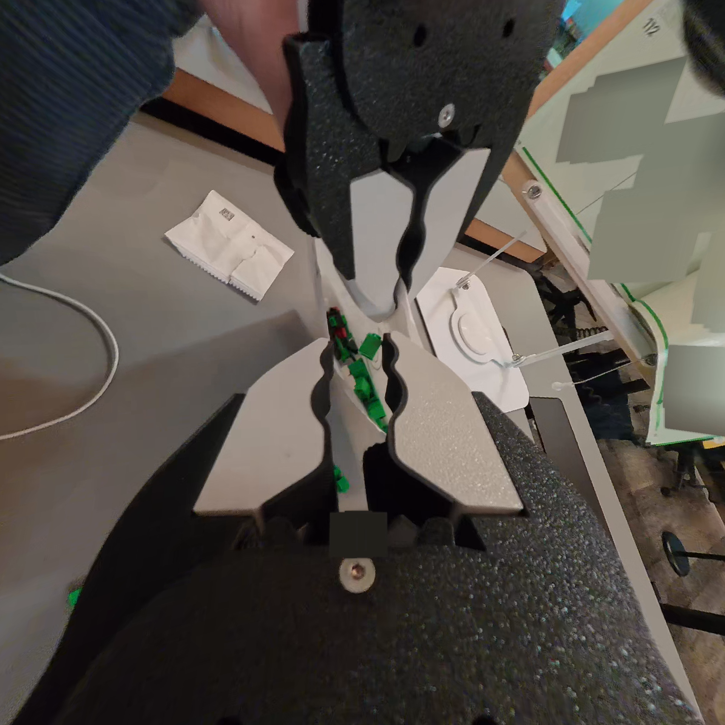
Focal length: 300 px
relative depth the spot at pixel x=438, y=276 wrt the spot at pixel x=85, y=119 ... 0.330 meters
extra camera distance the spot at pixel x=293, y=233 compared to the spot at pixel x=10, y=542 ... 0.178 meters
foreground pick, the spot at pixel x=11, y=258 vs the spot at pixel x=572, y=34 ... the spot at pixel x=11, y=258
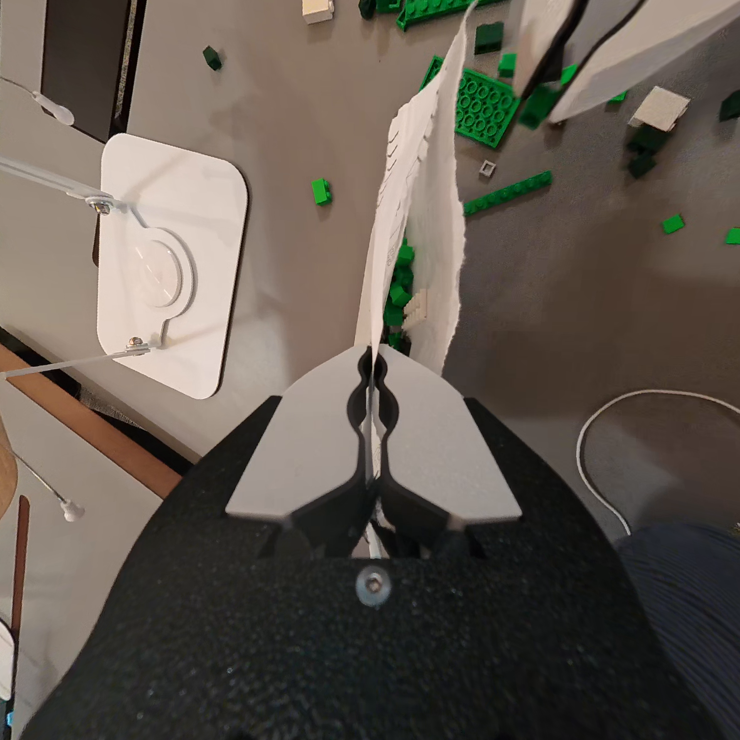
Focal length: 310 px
relative depth the spot at pixel x=509, y=83 wrt the spot at pixel x=449, y=113 ... 0.098 meters
foreground pick, the spot at pixel x=276, y=405 vs the spot at pixel x=306, y=132 ... the spot at pixel x=276, y=405
